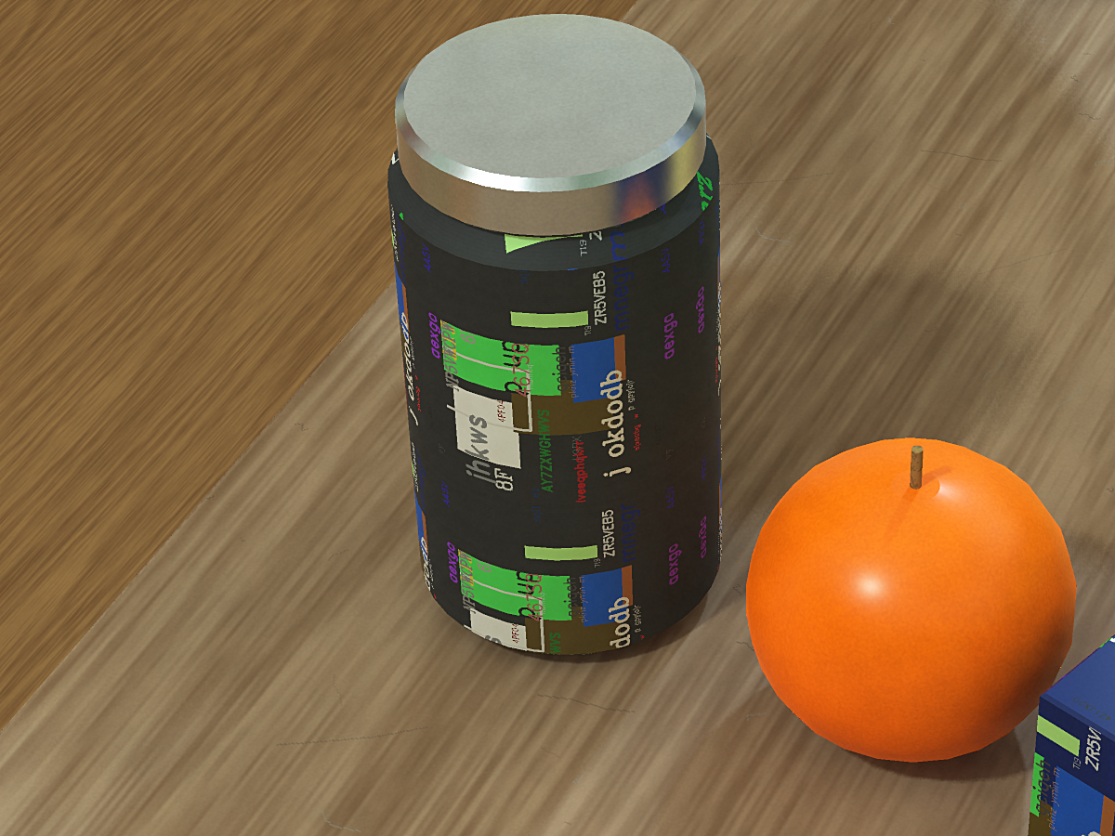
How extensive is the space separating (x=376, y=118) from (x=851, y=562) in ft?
6.091

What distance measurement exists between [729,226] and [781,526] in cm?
19.2

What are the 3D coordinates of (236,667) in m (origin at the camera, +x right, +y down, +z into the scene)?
(-0.074, 0.058, 0.730)

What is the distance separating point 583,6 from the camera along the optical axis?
2601 mm

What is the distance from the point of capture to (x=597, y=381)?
671 mm

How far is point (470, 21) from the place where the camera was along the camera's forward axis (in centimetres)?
259.0

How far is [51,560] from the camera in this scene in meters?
2.101

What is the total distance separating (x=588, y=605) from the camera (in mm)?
711

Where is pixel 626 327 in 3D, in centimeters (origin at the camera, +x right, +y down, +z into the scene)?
(1.5, -1.9, 66.4)

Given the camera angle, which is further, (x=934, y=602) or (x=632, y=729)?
(x=632, y=729)

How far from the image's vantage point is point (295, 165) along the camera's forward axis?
8.009ft

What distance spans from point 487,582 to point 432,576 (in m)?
0.023

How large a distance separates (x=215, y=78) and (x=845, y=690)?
76.10 inches

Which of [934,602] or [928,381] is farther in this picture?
[928,381]

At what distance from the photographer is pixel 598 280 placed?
2.145 ft

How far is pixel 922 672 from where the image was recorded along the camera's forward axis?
65.8 centimetres

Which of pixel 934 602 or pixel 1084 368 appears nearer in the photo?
pixel 934 602
